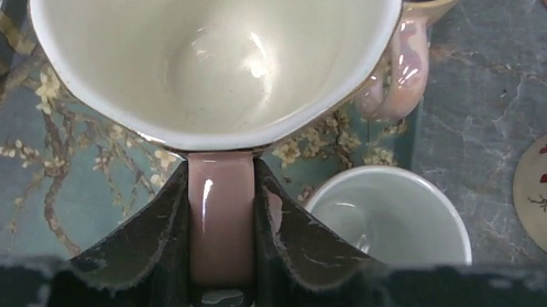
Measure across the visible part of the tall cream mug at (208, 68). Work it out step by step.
True size ≈ 6.6 cm
Edge pixels: (54, 68), (373, 68)
Apparent size = 373 - 54 = 319 px
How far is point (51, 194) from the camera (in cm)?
33.3
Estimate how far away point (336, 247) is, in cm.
8.2
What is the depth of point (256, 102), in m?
0.16
